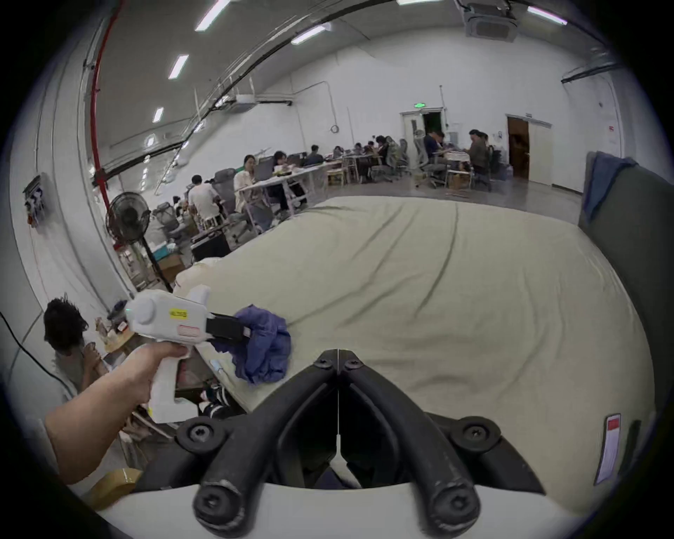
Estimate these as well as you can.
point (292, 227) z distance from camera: 1.181m
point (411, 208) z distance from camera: 1.107m
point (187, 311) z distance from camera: 0.242m
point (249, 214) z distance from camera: 2.502m
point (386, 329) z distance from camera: 0.439m
